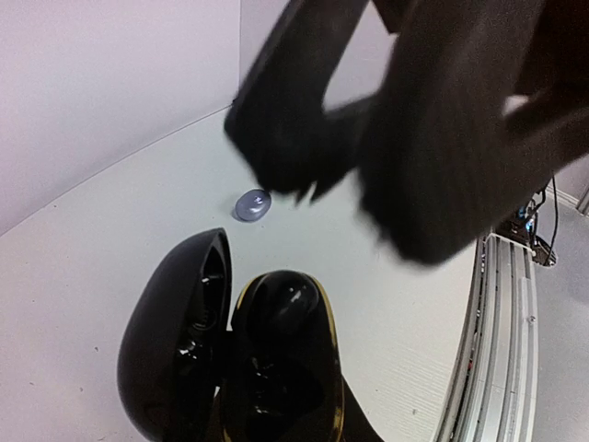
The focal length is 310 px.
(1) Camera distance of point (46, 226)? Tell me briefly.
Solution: About 17.4 inches.
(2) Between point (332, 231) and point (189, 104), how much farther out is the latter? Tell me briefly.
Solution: That's about 11.8 inches.
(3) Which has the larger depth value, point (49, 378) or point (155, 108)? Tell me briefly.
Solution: Point (155, 108) is the more distant one.
